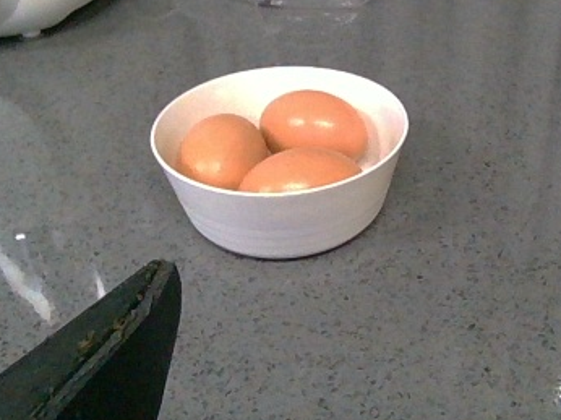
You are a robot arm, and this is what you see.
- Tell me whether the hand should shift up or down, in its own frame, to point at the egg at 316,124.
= down
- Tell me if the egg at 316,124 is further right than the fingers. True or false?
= False.
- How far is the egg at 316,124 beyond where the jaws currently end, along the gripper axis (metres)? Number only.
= 0.210
